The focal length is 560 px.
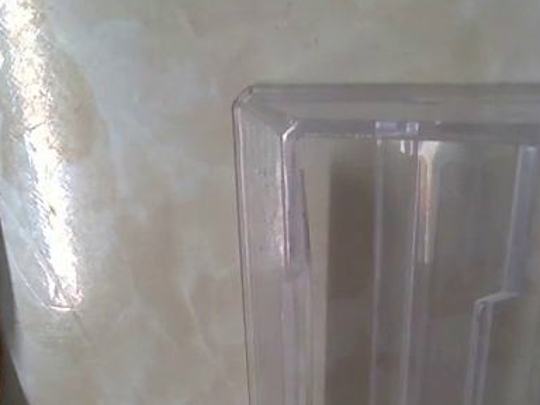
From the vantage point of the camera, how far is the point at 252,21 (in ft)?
0.404

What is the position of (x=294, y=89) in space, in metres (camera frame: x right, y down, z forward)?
(0.006, -0.025, 0.125)

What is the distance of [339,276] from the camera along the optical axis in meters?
0.134

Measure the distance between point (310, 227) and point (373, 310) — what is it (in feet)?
0.087

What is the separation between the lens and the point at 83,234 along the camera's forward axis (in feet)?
0.468

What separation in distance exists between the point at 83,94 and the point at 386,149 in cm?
7.0

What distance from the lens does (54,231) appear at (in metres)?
0.144

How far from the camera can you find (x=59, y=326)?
151mm

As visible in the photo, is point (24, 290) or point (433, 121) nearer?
point (433, 121)

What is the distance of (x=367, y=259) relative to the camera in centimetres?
13.2

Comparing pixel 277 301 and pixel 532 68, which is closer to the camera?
pixel 532 68

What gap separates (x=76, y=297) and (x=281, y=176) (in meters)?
0.065

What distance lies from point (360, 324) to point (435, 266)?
2.4cm

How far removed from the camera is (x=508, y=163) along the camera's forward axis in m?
0.121

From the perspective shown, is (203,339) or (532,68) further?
(203,339)

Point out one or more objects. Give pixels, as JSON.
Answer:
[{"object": "clear tray", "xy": [260, 269]}]

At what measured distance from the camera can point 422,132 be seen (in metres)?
0.122

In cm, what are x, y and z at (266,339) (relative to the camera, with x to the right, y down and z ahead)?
(-0.1, 3.6, 14.2)
